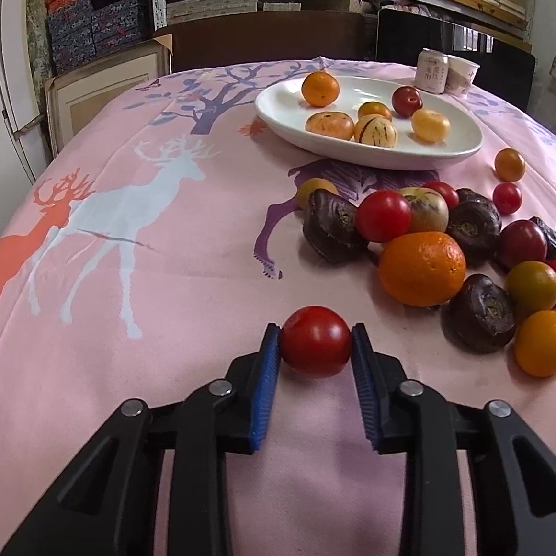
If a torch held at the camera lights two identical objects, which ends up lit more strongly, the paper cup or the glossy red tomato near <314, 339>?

the glossy red tomato

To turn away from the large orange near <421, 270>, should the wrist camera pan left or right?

left

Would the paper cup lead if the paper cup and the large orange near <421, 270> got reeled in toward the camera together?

no

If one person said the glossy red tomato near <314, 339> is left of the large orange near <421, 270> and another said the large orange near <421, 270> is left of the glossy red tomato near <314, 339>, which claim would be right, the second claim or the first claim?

the first claim

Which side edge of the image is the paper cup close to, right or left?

right

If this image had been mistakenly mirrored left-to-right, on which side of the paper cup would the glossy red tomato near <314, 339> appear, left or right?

right

